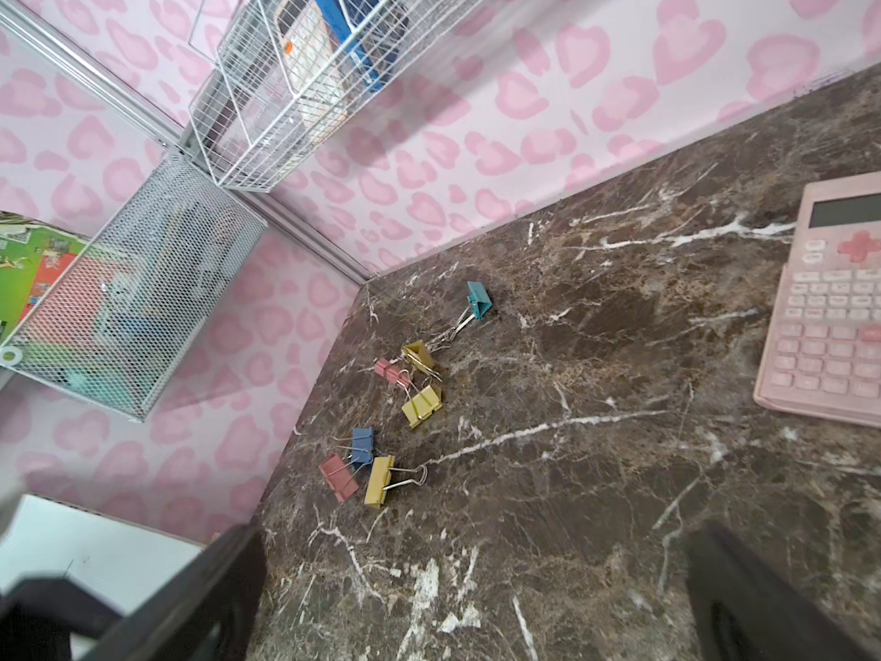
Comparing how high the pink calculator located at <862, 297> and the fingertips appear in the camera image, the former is higher.
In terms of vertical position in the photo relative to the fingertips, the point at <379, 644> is further down.
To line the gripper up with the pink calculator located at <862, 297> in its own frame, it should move 23.0 centimeters right and 2.8 centimeters down.
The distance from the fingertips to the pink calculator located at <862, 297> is 28.9 centimeters.
